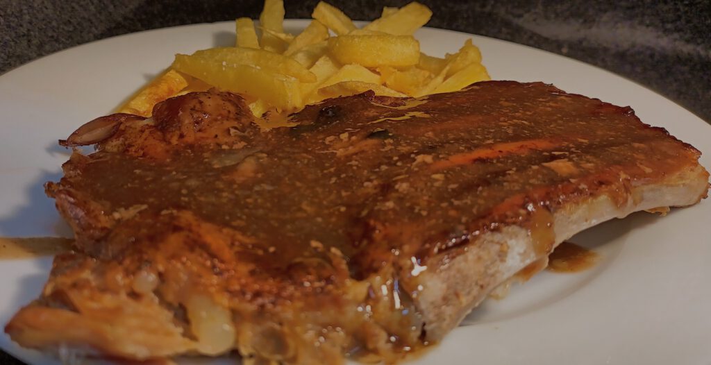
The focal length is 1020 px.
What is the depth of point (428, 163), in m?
0.34
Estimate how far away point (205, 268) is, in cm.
30.5
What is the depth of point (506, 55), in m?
0.52
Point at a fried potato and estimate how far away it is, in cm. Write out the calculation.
Pixel: (243, 80)
Endpoints: (175, 60), (300, 96)
Size in pixels = √((300 − 175)² + (96 − 60)²) = 130 px
Physical size ≈ 5.5 cm
Distance from the camera = focal length × physical size ÷ size in pixels = 1020 × 5.5 ÷ 130 = 43.2 cm
